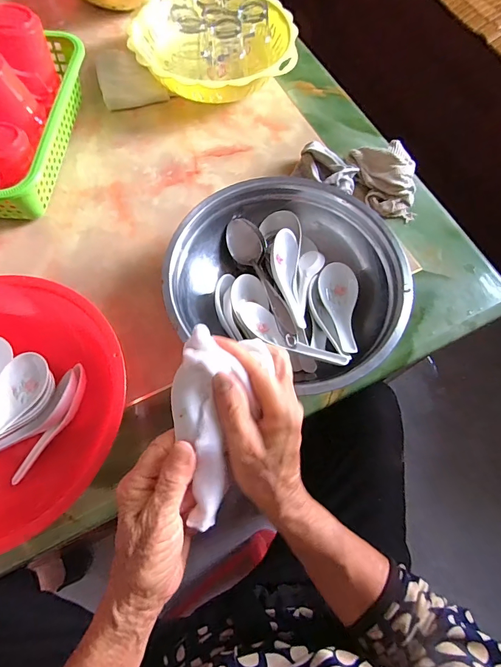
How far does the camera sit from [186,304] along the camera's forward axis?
41.9 centimetres

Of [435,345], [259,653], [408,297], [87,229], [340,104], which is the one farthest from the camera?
[340,104]

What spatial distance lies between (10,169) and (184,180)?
0.213 meters

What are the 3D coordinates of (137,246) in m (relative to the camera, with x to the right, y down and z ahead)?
(-0.148, -0.114, 0.490)

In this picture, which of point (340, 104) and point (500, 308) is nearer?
point (500, 308)

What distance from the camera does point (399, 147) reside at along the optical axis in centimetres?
51.9

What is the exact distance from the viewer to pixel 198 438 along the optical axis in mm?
264

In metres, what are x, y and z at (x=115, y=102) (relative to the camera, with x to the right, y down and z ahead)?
(-0.209, -0.359, 0.577)

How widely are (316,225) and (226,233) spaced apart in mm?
116

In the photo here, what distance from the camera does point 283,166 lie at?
0.541 meters

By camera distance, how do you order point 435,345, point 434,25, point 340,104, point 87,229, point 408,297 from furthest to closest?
point 434,25 > point 340,104 > point 87,229 > point 435,345 > point 408,297

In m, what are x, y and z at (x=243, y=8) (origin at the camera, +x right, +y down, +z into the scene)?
(-0.010, -0.462, 0.529)

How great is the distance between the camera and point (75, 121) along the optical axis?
22.20 inches

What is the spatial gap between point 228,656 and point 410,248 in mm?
490

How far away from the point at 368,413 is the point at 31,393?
396mm

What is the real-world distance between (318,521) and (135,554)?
13.4cm

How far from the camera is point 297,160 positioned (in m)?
0.537

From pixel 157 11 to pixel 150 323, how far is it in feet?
1.626

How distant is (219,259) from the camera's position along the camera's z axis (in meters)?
0.468

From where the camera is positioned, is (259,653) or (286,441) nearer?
(286,441)

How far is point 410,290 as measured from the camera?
39.5 centimetres

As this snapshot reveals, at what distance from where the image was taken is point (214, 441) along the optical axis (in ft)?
0.870
